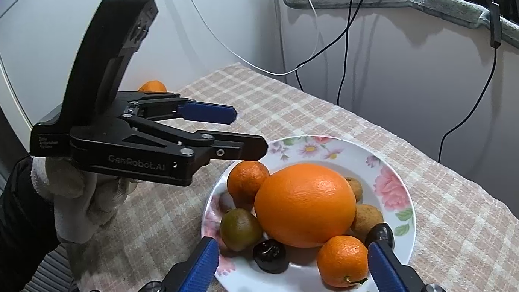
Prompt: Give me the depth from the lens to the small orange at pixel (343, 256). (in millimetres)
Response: 140 millimetres

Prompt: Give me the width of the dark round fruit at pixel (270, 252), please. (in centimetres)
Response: 2.4 centimetres

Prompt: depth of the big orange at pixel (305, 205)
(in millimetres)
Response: 152 millimetres

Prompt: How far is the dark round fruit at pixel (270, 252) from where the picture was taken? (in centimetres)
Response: 17.0 centimetres

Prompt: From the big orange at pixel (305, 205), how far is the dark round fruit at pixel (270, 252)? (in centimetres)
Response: 5.0 centimetres

